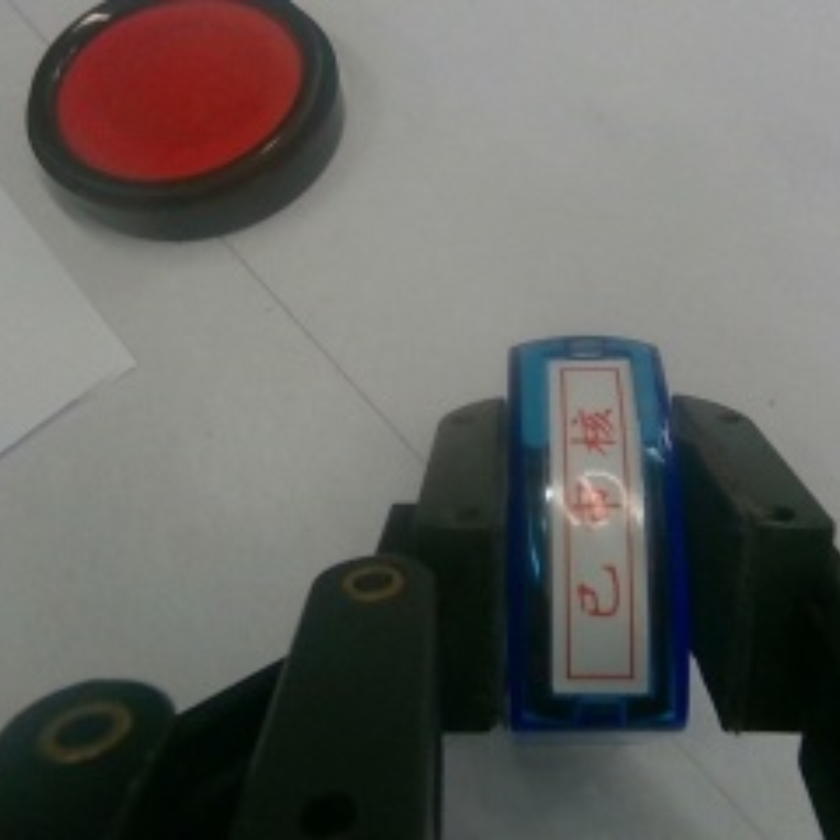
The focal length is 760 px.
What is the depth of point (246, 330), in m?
0.160
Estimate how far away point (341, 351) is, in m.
0.158
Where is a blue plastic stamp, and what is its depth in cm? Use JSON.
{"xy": [596, 575], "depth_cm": 8.0}
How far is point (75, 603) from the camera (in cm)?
13.7
